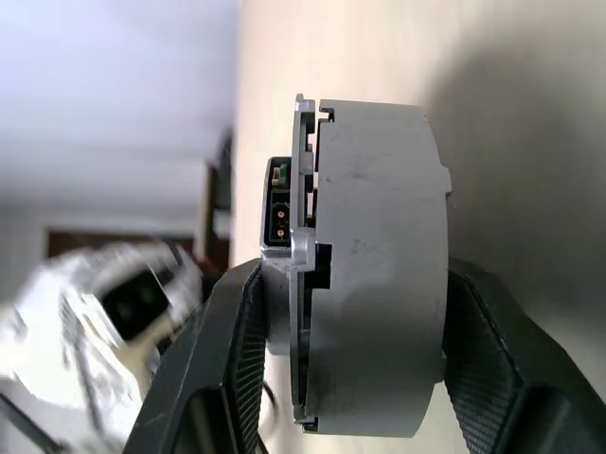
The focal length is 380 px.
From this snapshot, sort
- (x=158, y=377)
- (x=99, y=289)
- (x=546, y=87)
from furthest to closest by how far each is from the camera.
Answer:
1. (x=99, y=289)
2. (x=546, y=87)
3. (x=158, y=377)

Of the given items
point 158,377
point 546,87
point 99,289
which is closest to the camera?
point 158,377

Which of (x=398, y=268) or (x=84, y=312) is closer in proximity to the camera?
(x=398, y=268)

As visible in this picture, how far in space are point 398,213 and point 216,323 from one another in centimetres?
4.0

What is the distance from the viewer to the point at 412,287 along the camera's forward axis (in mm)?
70

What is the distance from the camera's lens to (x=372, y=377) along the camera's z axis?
0.07 metres

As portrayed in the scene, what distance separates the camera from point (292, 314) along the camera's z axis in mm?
77

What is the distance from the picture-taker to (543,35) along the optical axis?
94 millimetres

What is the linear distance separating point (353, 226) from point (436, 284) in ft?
0.06

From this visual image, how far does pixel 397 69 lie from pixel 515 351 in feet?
0.44

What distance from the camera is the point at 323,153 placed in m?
0.08

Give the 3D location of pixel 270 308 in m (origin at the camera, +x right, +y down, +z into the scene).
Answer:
(-0.006, 0.020, 0.091)

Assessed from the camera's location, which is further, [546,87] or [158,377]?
[546,87]

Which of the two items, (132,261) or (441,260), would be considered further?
(132,261)

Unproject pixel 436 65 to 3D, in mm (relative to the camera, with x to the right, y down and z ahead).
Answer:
(51, -58, 136)

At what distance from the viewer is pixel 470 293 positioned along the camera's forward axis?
2.94 inches

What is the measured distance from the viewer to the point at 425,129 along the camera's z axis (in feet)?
0.29

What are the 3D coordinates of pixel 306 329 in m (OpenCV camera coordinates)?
(0.002, 0.021, 0.079)

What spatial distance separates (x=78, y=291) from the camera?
7.85 inches

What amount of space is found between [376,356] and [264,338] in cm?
2.9

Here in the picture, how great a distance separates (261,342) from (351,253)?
0.03m

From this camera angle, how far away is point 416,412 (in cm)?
7.8

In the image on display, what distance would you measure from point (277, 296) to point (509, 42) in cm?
9.4
